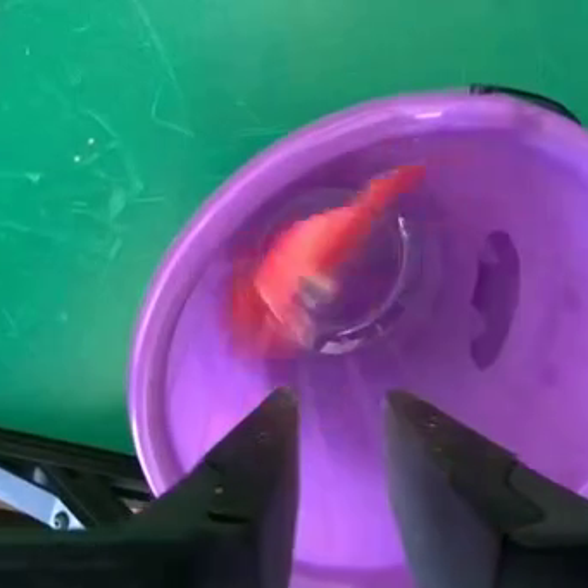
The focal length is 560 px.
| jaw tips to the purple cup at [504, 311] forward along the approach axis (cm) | 11.3 |
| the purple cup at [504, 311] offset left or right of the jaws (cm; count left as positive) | -7.4 |
